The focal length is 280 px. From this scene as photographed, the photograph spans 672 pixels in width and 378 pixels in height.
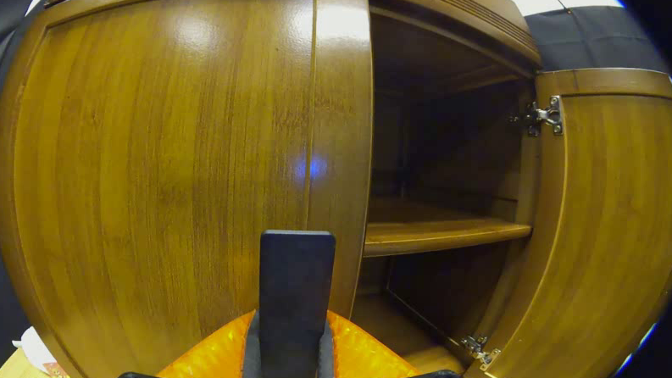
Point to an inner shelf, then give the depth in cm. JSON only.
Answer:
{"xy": [441, 230], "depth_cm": 26.1}

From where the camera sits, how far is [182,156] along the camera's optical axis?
0.436 feet

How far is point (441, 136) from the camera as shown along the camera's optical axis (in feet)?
1.524

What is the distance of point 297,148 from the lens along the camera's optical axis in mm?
149

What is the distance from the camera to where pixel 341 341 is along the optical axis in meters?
0.099

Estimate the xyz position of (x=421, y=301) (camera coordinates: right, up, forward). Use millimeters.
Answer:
(182, -253, 489)

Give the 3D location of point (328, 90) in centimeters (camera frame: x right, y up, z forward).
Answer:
(-0.3, 6.3, 14.4)

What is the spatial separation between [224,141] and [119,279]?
12.7cm

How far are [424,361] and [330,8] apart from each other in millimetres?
539

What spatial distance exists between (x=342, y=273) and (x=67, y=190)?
19.0 centimetres

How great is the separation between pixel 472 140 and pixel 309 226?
1.163ft

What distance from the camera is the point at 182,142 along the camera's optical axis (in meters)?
0.132

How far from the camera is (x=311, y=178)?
5.84 inches

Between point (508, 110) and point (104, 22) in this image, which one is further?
point (508, 110)

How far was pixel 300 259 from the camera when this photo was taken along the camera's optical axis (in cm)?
10.2

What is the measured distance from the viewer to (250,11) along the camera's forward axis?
0.127 m
